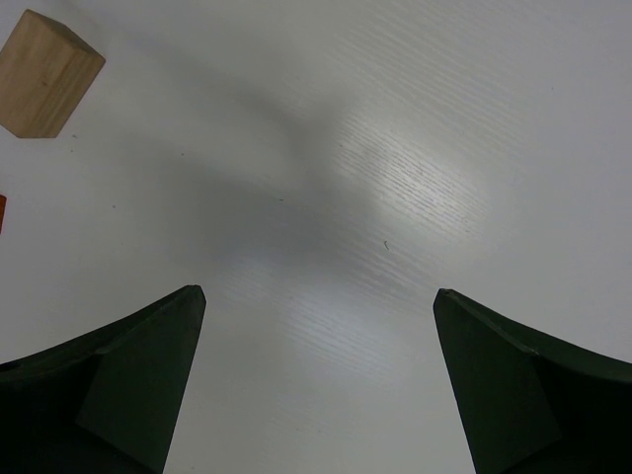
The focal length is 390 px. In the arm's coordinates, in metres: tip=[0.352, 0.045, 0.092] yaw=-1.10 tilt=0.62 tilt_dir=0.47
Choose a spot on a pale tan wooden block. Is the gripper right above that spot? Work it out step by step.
Pale tan wooden block: pixel (49, 66)
Going straight down, the gripper lands at: (316, 236)
Offset right in the image ≈ -0.138 m
Offset up in the image ≈ 0.098 m
Image right, in the arm's axes = (cos(yaw), sin(yaw)) = (cos(-1.10), sin(-1.10)) = (0.454, -0.891)
Image up, in the arm's axes = (-sin(yaw), cos(yaw)) = (0.891, 0.454)
Move = offset right * image right + offset up * image up = -0.138 * (0.454, -0.891) + 0.098 * (0.891, 0.454) = (0.025, 0.167) m
New position = tip + move = (0.352, 0.045) + (0.025, 0.167) = (0.377, 0.212) m
Length of the move = sqrt(0.025^2 + 0.167^2) = 0.169 m
Lined up (within 0.02 m)? 0.169 >= 0.02, so no
